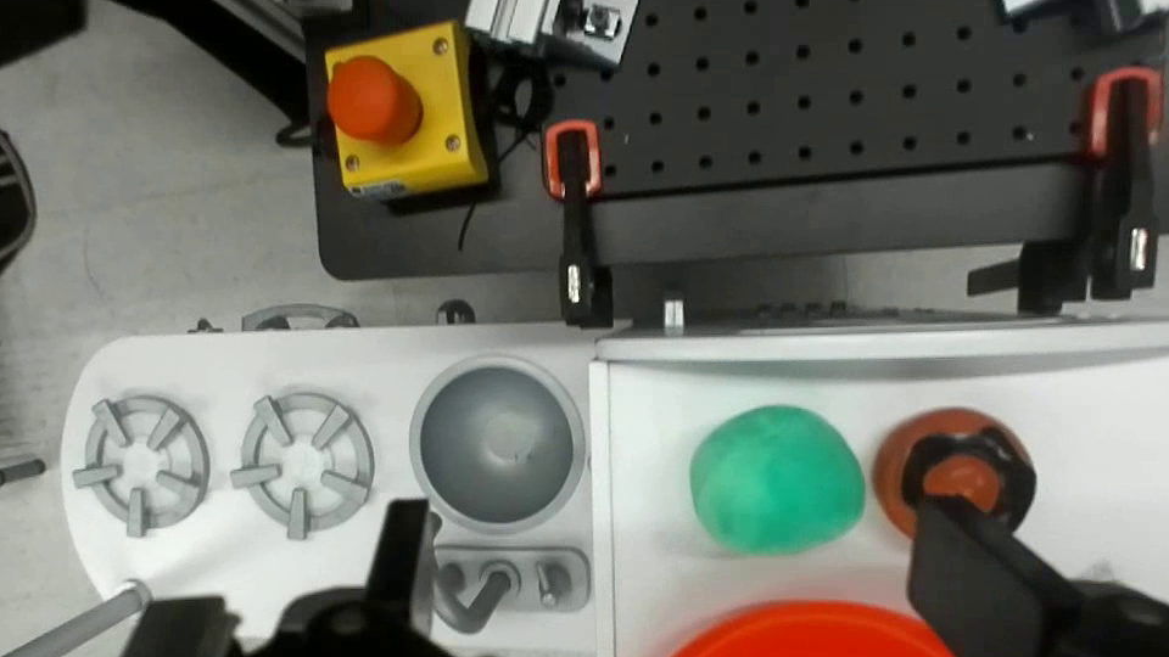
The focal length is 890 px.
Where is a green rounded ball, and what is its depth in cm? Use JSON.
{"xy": [778, 490], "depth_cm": 34.2}
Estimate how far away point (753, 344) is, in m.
0.352
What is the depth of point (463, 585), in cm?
81.6
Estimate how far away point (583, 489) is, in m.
0.810
